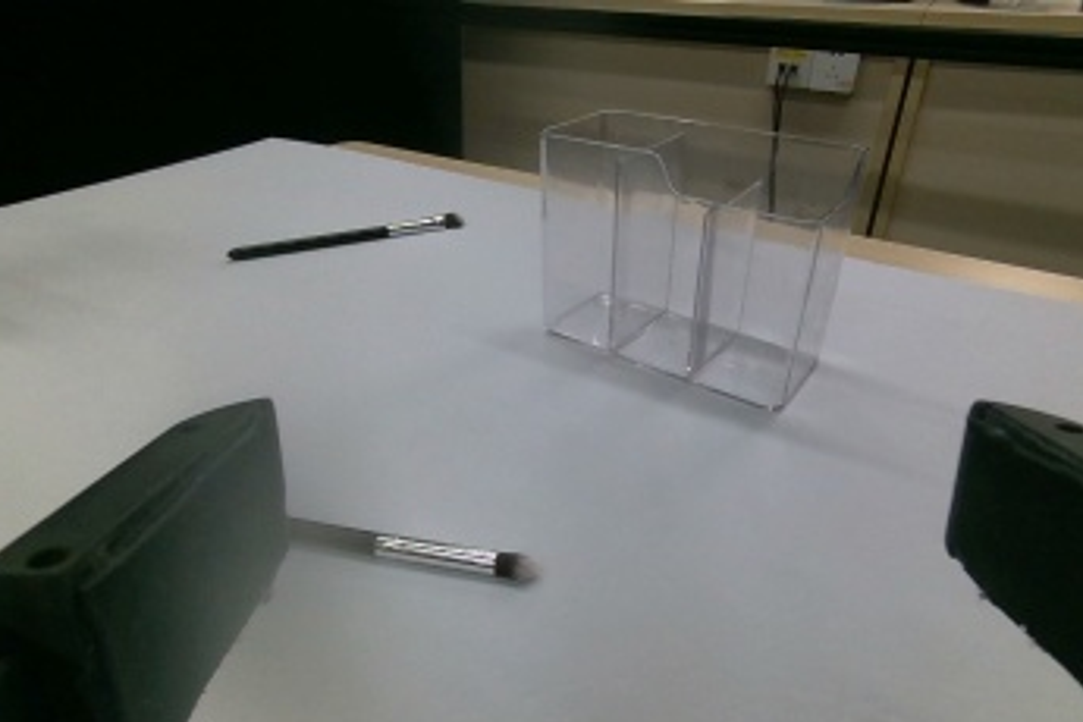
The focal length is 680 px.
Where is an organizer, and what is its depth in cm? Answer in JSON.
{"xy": [695, 211], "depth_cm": 27.0}
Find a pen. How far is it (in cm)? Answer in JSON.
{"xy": [441, 221], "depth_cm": 48.7}
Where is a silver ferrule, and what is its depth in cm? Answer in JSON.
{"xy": [428, 554], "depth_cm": 22.3}
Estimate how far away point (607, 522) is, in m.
0.239
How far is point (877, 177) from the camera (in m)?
1.405
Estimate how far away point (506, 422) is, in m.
0.288
